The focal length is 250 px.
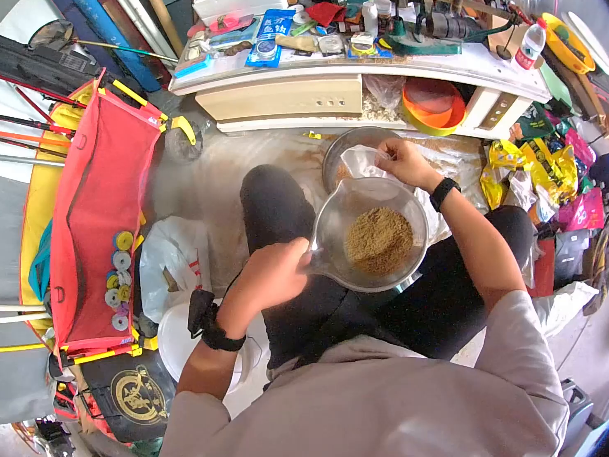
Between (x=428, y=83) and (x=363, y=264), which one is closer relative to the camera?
(x=363, y=264)

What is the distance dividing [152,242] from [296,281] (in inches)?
30.98

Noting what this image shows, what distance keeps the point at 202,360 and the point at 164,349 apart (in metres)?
0.504

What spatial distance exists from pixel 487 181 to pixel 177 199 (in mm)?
1421

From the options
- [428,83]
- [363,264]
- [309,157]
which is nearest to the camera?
[363,264]

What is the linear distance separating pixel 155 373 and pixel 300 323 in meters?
0.921

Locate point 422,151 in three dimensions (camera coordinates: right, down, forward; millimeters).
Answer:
(481, -301, 904)

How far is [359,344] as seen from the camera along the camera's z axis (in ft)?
1.289

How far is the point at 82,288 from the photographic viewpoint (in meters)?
0.526

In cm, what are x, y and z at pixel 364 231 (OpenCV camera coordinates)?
(10.4, 0.6, 43.2)

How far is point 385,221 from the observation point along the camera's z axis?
16.13 inches

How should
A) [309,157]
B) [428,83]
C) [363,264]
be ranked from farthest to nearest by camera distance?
[309,157], [428,83], [363,264]

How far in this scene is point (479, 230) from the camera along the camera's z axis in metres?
0.321

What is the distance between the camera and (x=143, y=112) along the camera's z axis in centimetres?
73.9

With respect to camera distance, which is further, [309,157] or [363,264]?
[309,157]

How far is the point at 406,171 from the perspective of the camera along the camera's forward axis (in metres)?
0.401

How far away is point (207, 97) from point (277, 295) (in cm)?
80.1

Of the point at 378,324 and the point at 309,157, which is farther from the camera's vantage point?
the point at 309,157

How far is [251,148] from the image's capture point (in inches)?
42.28

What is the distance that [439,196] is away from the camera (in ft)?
1.224

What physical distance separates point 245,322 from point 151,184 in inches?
47.54

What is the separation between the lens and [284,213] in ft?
1.570

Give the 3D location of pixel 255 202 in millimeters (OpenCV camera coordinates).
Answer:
(-95, -49, 482)
